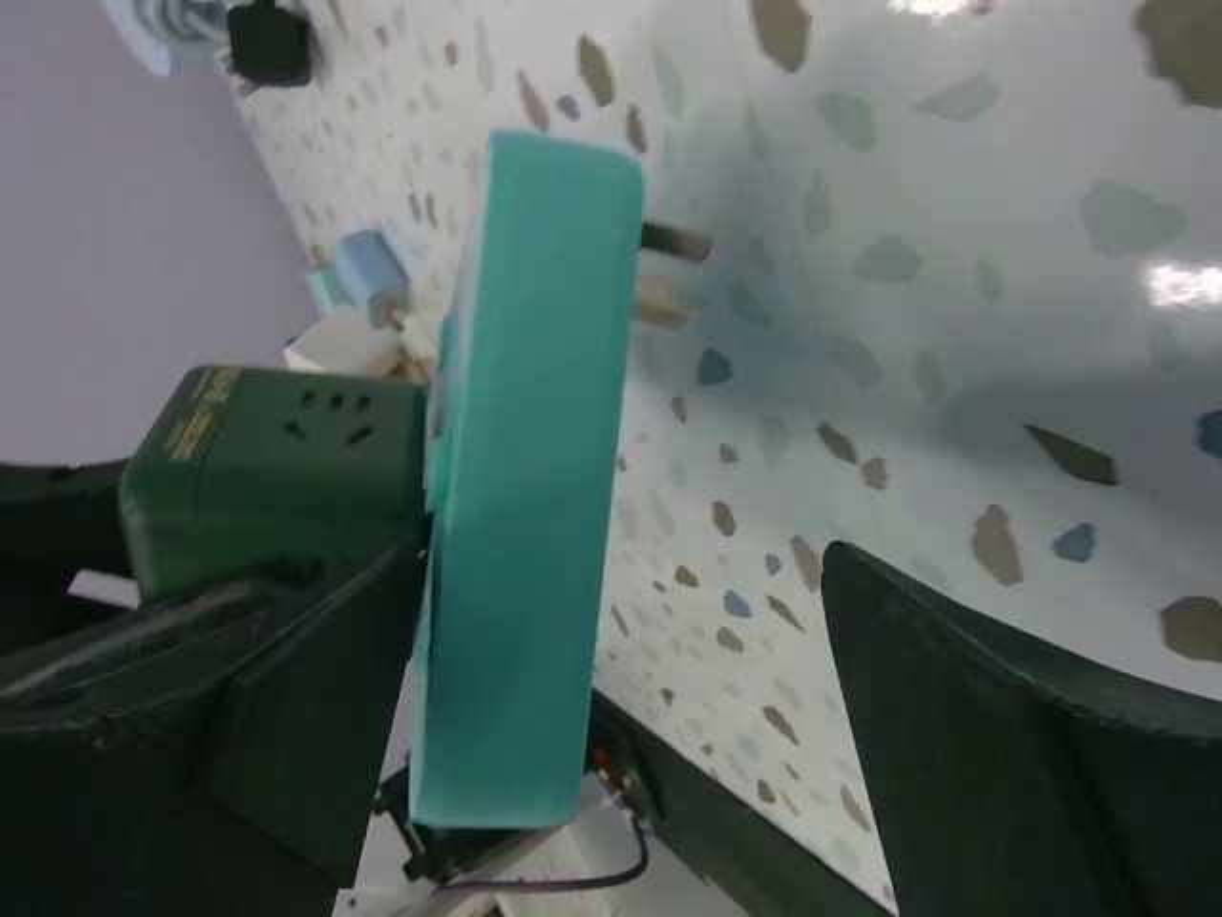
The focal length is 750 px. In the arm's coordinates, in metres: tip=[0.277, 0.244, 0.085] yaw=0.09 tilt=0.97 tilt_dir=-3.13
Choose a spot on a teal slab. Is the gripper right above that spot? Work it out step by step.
Teal slab: pixel (535, 476)
Spot straight below the gripper: (619, 560)
Gap right in the picture: about -0.009 m
Gap up in the picture: about 0.023 m
Picture right, in the arm's axes = (cos(yaw), sin(yaw)) = (cos(0.09), sin(0.09)) = (0.996, 0.090)
Picture up, in the arm's axes = (-sin(yaw), cos(yaw)) = (-0.090, 0.996)
Move = gap right * picture right + gap up * picture up = -0.009 * (0.996, 0.090) + 0.023 * (-0.090, 0.996) = (-0.011, 0.022) m
Target = tip + move = (0.277, 0.244) + (-0.011, 0.022) = (0.266, 0.266) m
Distance to move = sqrt((-0.011)^2 + 0.022^2) = 0.025 m
Lined up (within 0.02 m)? 0.025 >= 0.02, so no
